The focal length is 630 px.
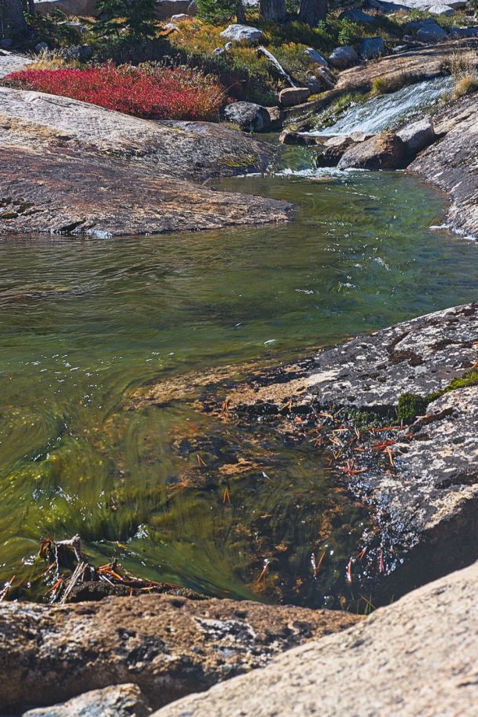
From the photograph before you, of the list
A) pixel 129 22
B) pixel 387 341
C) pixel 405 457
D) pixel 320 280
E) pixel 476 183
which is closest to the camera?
pixel 405 457

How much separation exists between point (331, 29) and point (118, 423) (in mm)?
34701

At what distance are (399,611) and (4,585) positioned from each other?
2008 mm

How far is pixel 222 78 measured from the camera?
85.3 ft

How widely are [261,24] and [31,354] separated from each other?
33.1 m

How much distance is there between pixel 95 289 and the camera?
25.4ft

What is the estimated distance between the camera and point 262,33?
31415 mm

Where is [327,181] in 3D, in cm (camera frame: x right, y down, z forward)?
(207, -410, 1462)

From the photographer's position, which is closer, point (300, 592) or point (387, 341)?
point (300, 592)

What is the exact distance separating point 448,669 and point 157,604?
1.31m

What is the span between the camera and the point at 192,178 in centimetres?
1470

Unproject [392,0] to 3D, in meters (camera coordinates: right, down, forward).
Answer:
(11.16, -26.03, 45.84)

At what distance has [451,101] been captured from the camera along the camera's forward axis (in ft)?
59.3

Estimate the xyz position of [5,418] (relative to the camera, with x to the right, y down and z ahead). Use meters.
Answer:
(-1.67, 0.43, 4.48)

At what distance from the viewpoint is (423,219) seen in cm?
1100

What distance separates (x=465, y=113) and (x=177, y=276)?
11.4m

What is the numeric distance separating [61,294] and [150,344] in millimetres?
2216

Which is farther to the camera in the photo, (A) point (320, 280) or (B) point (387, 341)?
(A) point (320, 280)

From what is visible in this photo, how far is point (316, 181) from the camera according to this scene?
48.1ft

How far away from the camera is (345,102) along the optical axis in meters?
23.0

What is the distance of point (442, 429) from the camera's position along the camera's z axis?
401 centimetres

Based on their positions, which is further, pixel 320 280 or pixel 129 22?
pixel 129 22

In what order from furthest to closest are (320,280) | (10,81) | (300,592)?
(10,81)
(320,280)
(300,592)
